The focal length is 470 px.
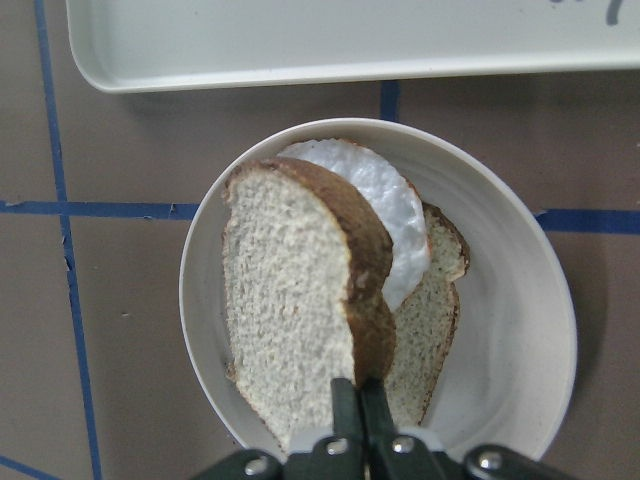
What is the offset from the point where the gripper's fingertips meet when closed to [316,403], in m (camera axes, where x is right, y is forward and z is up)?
(-0.014, 0.003, 0.000)

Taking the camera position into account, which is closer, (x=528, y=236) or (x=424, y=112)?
(x=528, y=236)

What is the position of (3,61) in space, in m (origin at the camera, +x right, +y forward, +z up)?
(-0.230, 0.334, 0.129)

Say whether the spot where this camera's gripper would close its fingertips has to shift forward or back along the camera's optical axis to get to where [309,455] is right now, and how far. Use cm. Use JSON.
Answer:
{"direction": "back", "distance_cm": 4.9}

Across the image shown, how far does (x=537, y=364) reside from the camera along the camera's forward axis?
0.659ft

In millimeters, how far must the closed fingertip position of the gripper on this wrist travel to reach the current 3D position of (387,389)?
73

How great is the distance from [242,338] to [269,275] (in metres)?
0.044

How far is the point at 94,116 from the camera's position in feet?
1.002

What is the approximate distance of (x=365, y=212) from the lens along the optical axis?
14.8cm

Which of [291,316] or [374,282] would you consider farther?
[291,316]

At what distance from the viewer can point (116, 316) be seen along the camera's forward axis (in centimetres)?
33.0

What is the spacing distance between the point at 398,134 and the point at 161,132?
15.9cm

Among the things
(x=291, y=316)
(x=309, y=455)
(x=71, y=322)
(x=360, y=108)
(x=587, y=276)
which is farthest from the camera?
(x=71, y=322)

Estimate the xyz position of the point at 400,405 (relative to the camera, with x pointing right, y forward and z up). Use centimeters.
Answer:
(3.8, 22.6, -8.0)

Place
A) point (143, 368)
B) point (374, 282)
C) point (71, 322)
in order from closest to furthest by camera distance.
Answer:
point (374, 282) < point (143, 368) < point (71, 322)

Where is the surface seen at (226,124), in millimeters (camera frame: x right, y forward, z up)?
(-54, 264, 66)

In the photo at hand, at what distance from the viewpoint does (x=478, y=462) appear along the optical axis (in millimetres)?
104

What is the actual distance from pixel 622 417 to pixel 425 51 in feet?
0.607

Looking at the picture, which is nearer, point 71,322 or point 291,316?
point 291,316

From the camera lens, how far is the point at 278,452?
263mm

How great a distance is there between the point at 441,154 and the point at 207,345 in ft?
0.557

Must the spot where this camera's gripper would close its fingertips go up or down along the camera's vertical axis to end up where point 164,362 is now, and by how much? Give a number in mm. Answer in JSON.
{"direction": "down", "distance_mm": 26}

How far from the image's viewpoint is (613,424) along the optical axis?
206 mm

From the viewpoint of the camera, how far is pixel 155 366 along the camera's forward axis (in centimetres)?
32.2

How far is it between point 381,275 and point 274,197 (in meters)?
0.048

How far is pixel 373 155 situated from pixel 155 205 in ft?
0.518

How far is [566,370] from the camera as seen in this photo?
187 millimetres
